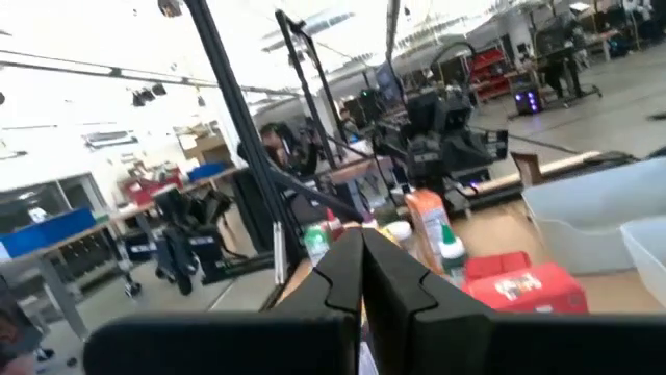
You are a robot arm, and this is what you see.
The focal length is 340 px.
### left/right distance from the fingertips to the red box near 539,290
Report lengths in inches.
Best guess: 5.3 inches to the right.

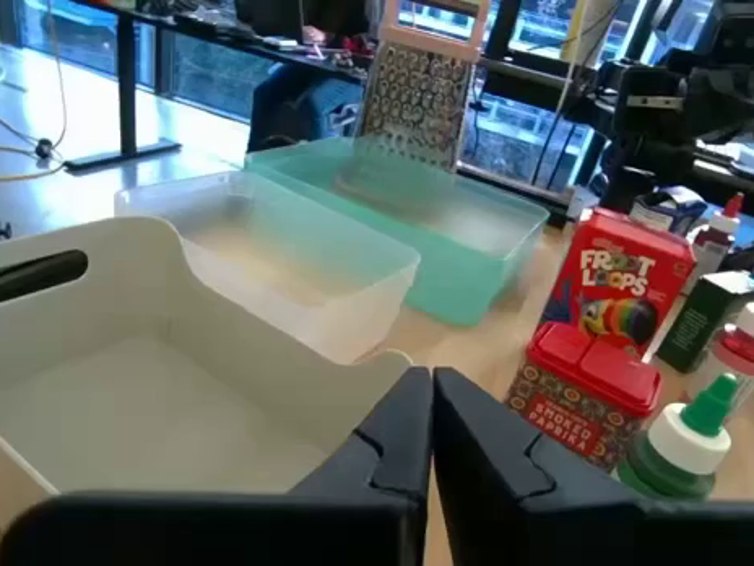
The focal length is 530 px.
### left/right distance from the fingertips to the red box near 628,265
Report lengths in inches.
Best guess: 5.9 inches to the right.

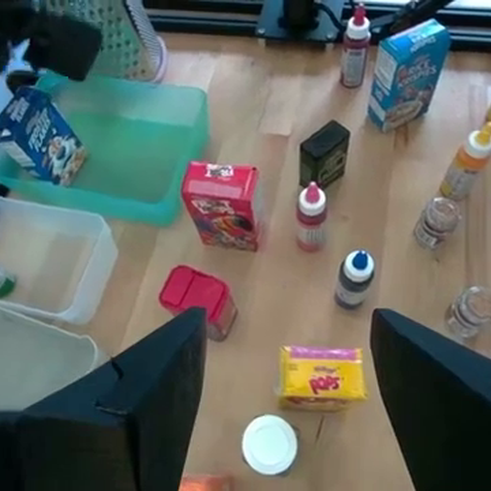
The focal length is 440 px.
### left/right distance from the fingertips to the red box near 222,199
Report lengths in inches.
Best guess: 1.4 inches to the left.

